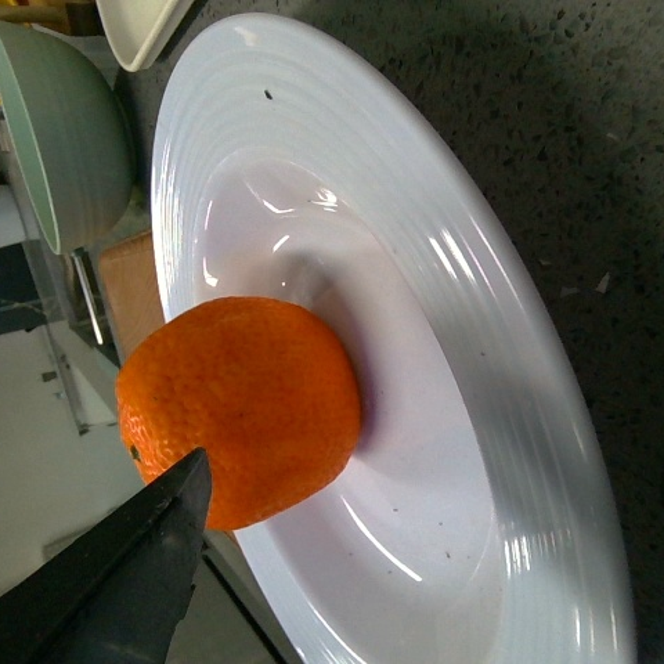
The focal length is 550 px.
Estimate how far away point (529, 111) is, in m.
0.11
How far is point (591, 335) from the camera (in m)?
0.11
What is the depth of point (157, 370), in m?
0.15
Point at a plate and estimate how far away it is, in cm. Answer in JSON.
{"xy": [464, 540], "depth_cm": 15.8}
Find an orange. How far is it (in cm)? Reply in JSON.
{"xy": [245, 379], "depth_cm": 15.5}
